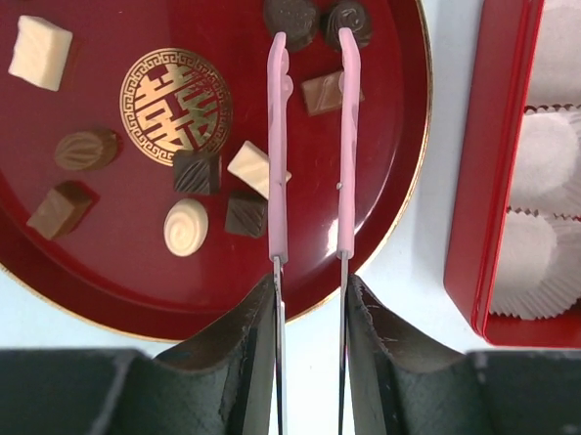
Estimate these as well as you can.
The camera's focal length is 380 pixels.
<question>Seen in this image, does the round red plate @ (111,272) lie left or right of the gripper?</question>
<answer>Left.</answer>
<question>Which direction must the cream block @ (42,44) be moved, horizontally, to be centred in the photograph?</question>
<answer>Right.</answer>
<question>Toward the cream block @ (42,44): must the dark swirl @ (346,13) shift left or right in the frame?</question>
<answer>Left.</answer>
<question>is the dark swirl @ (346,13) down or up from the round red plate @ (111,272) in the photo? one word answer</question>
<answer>Up.</answer>
